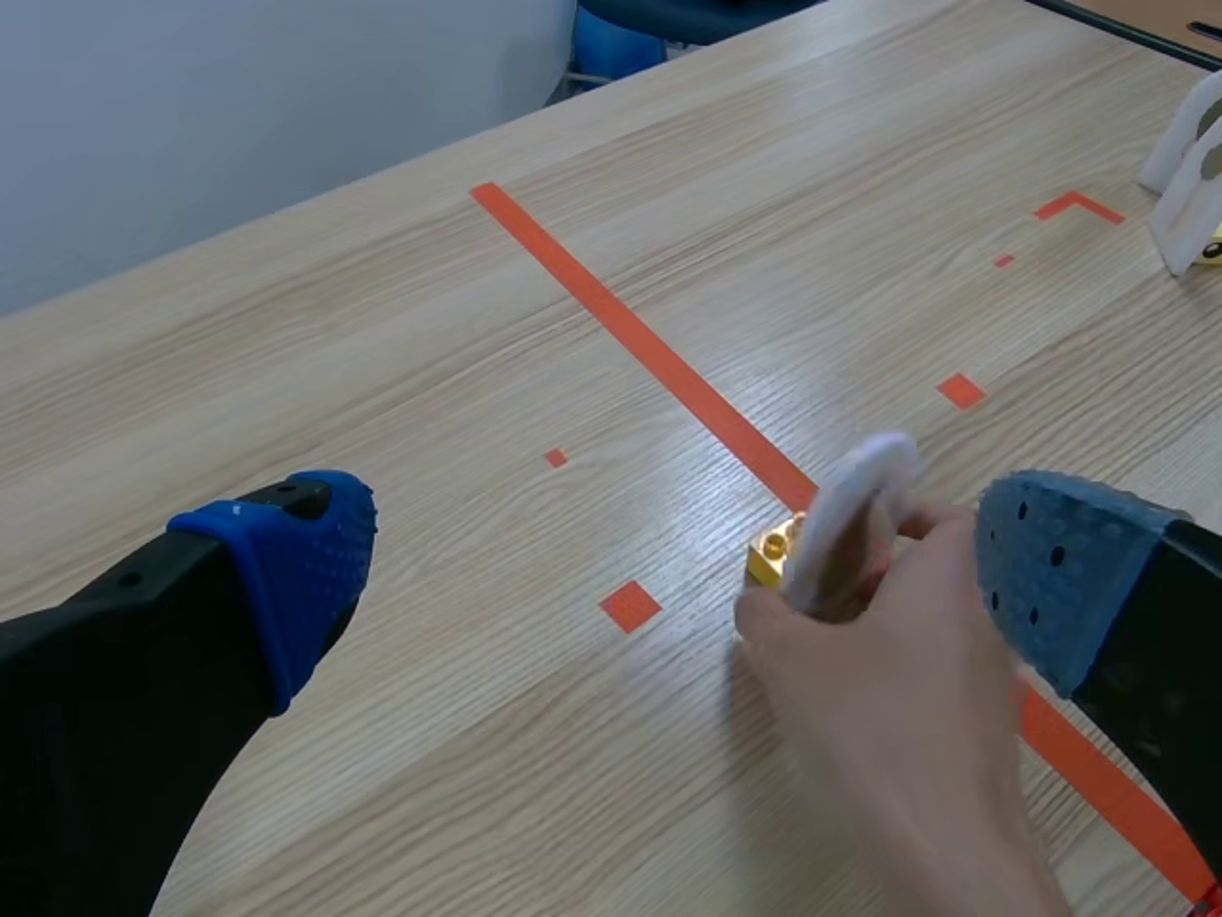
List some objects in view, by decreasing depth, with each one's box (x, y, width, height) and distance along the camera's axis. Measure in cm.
blue plastic object: [573, 6, 93, 74], 170.6 cm
blue plastic object: [976, 472, 210, 225], 9.7 cm
blue plastic object: [168, 470, 208, 244], 9.6 cm

